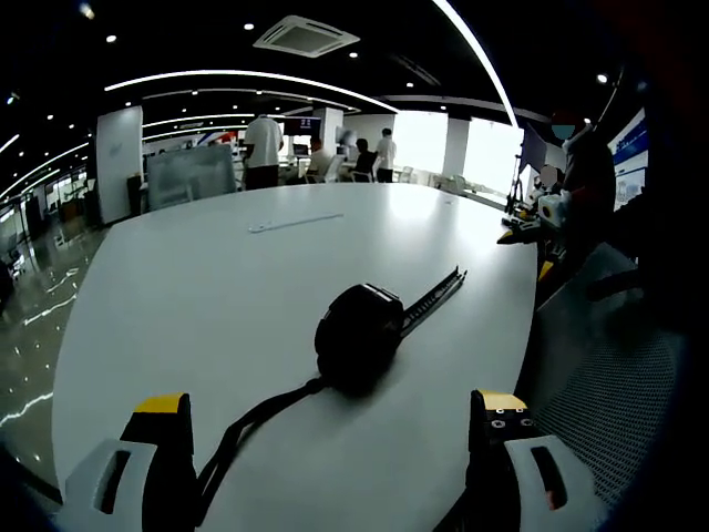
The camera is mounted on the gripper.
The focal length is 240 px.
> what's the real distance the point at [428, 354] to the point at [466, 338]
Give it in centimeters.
6.5cm
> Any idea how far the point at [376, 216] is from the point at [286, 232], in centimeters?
28.2cm
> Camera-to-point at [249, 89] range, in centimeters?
378.7cm
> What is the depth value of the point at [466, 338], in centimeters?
25.7cm
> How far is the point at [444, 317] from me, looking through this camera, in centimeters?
29.0cm
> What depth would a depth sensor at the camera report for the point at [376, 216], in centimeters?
66.2cm
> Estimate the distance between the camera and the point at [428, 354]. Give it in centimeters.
23.7cm
